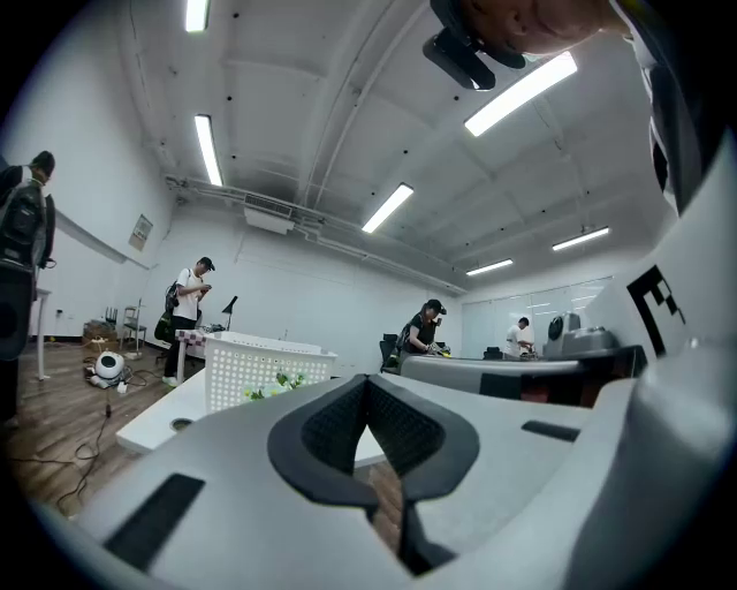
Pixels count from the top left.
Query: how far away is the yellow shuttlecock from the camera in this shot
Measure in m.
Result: no yellow shuttlecock in view
Query: Give me the range from the camera to the white perforated basket. Measure in m.
Result: 0.36 metres
